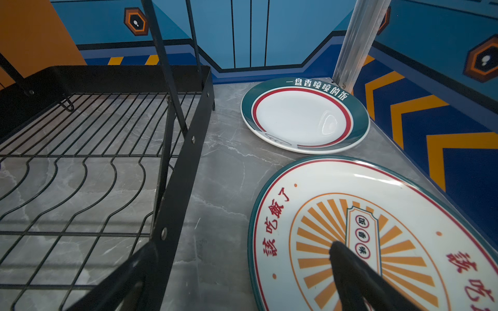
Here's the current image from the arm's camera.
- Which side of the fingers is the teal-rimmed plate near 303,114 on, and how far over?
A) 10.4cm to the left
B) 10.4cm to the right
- B) 10.4cm to the right
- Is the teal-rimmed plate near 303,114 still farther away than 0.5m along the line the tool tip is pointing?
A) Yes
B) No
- B) No
